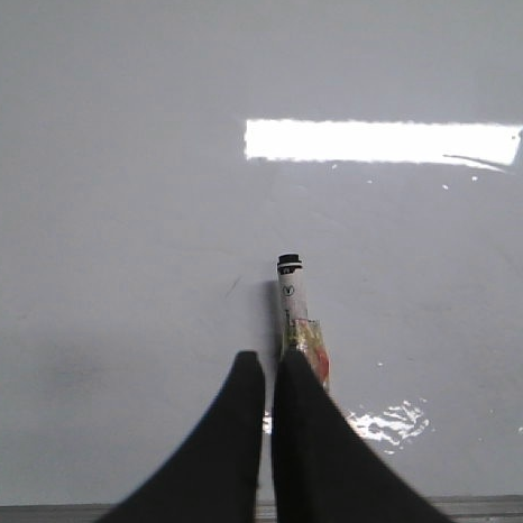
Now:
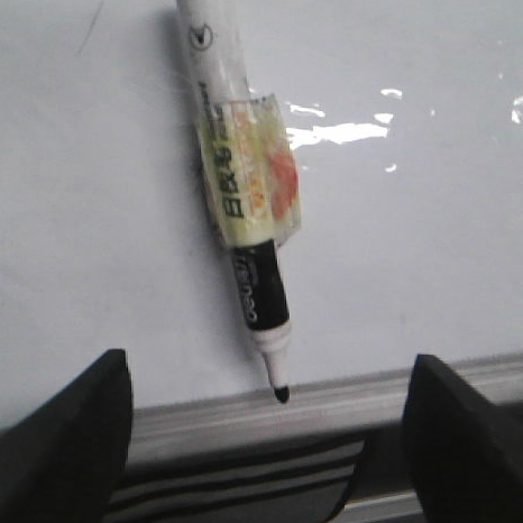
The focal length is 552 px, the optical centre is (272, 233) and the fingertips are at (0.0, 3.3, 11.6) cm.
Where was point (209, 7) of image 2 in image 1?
[293, 278]
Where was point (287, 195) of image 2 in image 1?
[323, 373]
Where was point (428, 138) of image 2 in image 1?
[398, 352]
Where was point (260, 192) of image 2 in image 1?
[310, 363]
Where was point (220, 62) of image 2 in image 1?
[296, 301]
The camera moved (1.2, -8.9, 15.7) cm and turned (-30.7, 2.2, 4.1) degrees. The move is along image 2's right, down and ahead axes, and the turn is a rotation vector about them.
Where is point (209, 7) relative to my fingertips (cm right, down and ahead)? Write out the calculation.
Match in image 1: (293, 278)
Lens distortion: small
With the camera's turn undone = (293, 278) rotated by (30.7, -2.2, -4.1) degrees = (264, -37)
Parallax in x = 264 − 209 = 55 px
Pixels from centre = 264 − 272 = -8 px
Depth = (focal length × move right − pixels from centre × move ahead) ÷ parallax = (552 × 1.2 − (-8) × 15.7) ÷ 55 = (662.4 − (-125.6)) ÷ 55 = 788 ÷ 55 = 14.3 cm
Right of the camera = (x − centre x) × depth ÷ focal length = (209 − 272) × 14.3 ÷ 552 = -1.6 cm
Down from the camera = (y − centre y) × depth ÷ focal length = (7 − 233) × 14.3 ÷ 552 = -5.9 cm
From the fingertips = (right, down, depth) − fingertips = (-1.6, -5.9, 14.3) − (0.0, 3.3, 11.6) = (-1.6, -9.2, 2.7) cm
Would closing now pinch that exact spot? no
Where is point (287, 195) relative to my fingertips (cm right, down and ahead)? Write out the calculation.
Match in image 1: (323, 373)
Lens distortion: small
With the camera's turn undone = (323, 373) rotated by (30.7, -2.2, -4.1) degrees = (301, 67)
Parallax in y = 67 − 195 = -128 px
Pixels from centre = 67 − 233 = -166 px
Depth = (focal length × move down − pixels from centre × move ahead) ÷ parallax = (552 × (-8.9) − (-166) × 15.7) ÷ (-128) = (-4912.8 − (-2606.2)) ÷ (-128) = -2306.6 ÷ (-128) = 18.0 cm
Right of the camera = (x − centre x) × depth ÷ focal length = (287 − 272) × 18.0 ÷ 552 = 0.5 cm
Down from the camera = (y − centre y) × depth ÷ focal length = (195 − 233) × 18.0 ÷ 552 = -1.2 cm
From the fingertips = (right, down, depth) − fingertips = (0.5, -1.2, 18.0) − (0.0, 3.3, 11.6) = (0.5, -4.5, 6.4) cm
Would closing now pinch that exact spot? no
